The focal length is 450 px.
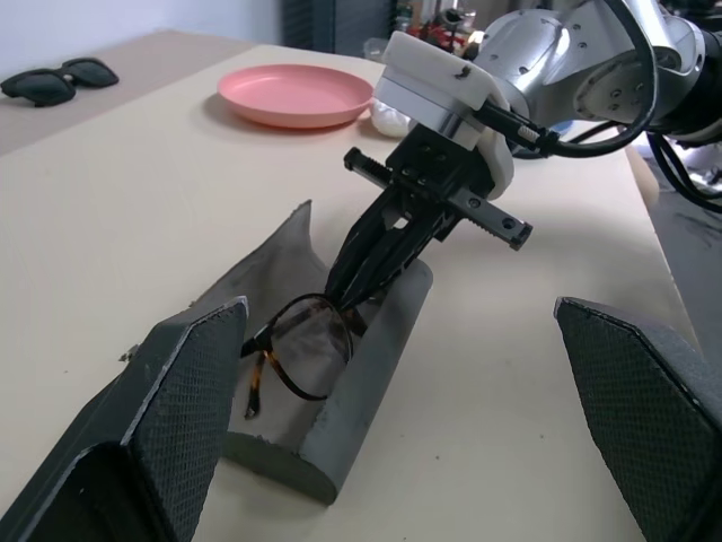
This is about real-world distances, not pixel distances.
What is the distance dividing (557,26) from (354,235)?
0.505 feet

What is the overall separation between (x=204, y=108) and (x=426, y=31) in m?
1.05

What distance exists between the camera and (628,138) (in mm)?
198

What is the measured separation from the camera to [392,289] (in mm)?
252

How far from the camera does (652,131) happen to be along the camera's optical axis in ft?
0.97

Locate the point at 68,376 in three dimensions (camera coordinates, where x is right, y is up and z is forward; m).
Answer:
(-0.156, -0.055, 0.233)

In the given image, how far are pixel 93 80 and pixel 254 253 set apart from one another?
477 millimetres

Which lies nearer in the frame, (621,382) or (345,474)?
(621,382)

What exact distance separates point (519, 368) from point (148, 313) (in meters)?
0.23

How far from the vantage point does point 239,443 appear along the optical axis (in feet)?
0.60

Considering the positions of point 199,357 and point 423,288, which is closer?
point 199,357

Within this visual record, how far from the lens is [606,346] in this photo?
8.3cm

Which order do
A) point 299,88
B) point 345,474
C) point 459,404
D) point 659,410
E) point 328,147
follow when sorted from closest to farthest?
point 659,410 < point 345,474 < point 459,404 < point 328,147 < point 299,88

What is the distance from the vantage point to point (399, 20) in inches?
52.58

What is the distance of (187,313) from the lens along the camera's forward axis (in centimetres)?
8.4

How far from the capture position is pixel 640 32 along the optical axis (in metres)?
0.21

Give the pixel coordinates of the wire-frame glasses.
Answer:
(300, 353)

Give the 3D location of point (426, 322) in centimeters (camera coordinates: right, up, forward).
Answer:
(4.2, -3.1, 28.2)
